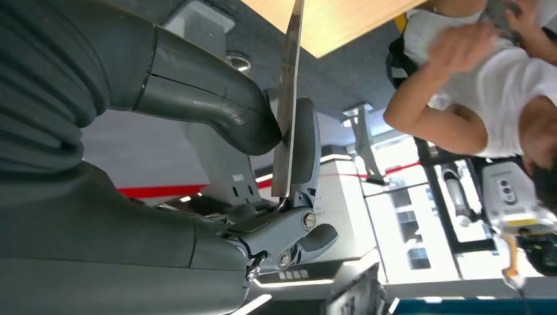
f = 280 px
Depth-wise, which is further back, the point at (512, 163) or the point at (207, 138)?
point at (512, 163)

Depth-wise, which is further back, the point at (481, 201) or the point at (343, 231)?
point at (343, 231)

Depth-wise, which is further back, the point at (275, 58) or the point at (504, 263)?
point at (275, 58)

Next, the distance between the point at (481, 201) and the point at (275, 58). Measure in m. Number only.
1.6

